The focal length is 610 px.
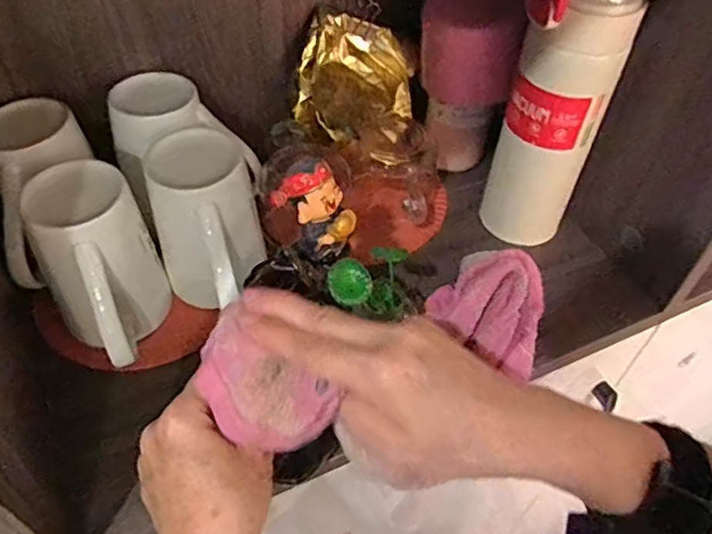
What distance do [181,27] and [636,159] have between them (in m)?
0.354

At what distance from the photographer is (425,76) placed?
50.8 centimetres

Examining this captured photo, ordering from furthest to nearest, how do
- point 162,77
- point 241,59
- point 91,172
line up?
1. point 241,59
2. point 162,77
3. point 91,172

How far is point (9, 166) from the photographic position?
405 mm

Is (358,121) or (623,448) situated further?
(358,121)

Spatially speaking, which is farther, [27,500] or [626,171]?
[626,171]

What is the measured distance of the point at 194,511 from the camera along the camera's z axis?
0.297 m

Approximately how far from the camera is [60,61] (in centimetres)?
42.8

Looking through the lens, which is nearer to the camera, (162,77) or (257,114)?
(162,77)

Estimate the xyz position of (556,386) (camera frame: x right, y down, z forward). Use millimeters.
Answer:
(185, 110, 576)

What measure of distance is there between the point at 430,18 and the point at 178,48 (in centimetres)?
19.6

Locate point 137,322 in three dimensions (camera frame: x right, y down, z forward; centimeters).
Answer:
(-15.3, 3.9, 42.6)

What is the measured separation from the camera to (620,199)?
18.91 inches

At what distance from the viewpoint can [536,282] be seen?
45.9cm

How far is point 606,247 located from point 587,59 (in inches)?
6.60

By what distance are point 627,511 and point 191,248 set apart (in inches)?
11.77

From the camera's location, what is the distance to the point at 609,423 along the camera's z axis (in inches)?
12.26

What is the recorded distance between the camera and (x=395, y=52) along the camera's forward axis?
52.2 centimetres

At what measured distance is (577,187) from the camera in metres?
0.501

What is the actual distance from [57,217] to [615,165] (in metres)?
0.396

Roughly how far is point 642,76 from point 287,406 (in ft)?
1.074

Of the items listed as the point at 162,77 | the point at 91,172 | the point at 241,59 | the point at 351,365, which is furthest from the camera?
the point at 241,59

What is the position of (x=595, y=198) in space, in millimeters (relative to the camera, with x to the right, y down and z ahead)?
(190, -54, 494)
